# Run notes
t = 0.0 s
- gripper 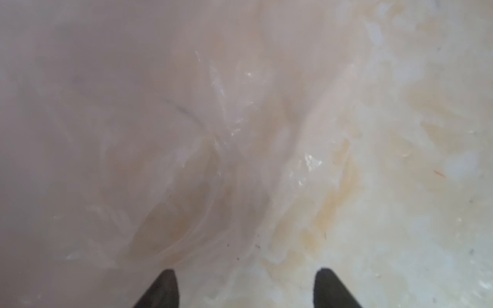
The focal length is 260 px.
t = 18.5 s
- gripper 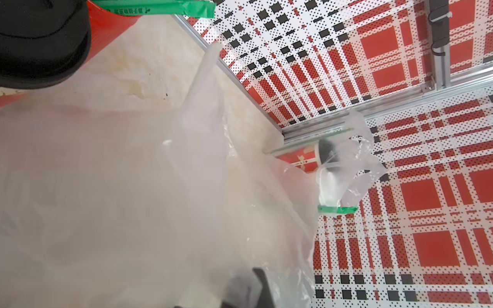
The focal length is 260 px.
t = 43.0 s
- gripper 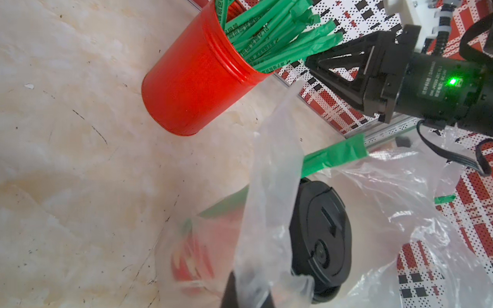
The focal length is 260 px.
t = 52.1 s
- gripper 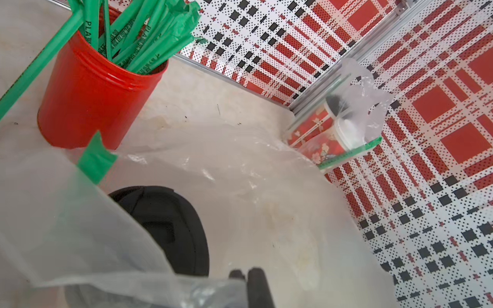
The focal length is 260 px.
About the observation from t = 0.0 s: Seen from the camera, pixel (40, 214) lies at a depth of 175 mm.
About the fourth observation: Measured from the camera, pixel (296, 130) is 711 mm away.
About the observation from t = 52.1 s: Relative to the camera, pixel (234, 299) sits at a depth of 81 mm.
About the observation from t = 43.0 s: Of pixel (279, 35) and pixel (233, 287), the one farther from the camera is pixel (279, 35).
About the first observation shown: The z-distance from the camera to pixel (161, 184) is 160 mm.
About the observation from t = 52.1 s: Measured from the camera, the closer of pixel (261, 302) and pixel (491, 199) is pixel (261, 302).
